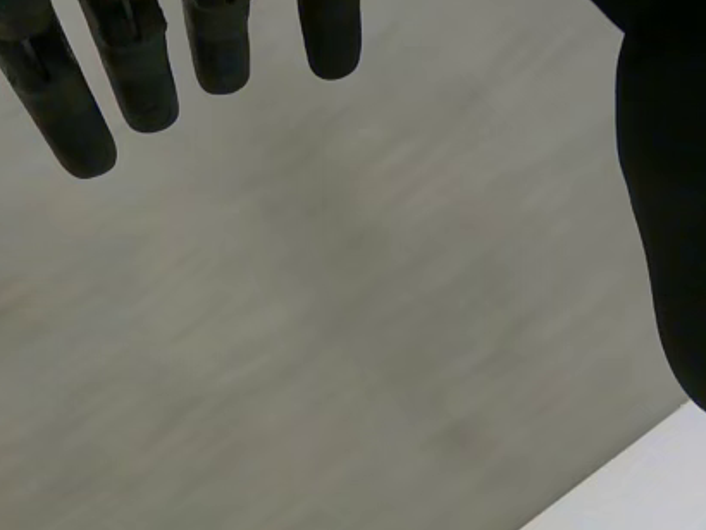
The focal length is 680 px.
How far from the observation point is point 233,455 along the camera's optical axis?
1.847 feet

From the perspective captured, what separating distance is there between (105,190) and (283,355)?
20.3 centimetres

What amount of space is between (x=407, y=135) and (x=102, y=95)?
0.272 metres

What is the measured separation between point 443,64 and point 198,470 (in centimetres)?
44.3

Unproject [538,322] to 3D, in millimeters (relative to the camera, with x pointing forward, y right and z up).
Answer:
(665, 183, -58)

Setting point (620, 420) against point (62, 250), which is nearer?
point (62, 250)

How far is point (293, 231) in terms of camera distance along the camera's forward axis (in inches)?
23.95

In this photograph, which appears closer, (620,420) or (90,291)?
(90,291)

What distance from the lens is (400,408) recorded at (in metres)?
0.611

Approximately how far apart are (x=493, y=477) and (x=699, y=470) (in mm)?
178

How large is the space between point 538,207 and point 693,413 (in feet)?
0.853

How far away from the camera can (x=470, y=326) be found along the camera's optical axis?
2.112ft

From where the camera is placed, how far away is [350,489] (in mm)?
587

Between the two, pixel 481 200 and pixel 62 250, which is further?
pixel 481 200

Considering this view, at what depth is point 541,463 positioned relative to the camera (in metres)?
0.644

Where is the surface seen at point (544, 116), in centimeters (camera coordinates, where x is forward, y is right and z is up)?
(70.0, 19.5, 15.0)

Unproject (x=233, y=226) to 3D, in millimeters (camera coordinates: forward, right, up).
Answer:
(593, -104, 33)

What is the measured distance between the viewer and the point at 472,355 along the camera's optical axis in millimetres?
640

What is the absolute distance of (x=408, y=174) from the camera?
0.648 metres

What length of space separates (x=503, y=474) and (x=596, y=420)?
0.381 ft

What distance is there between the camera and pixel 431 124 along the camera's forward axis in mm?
663
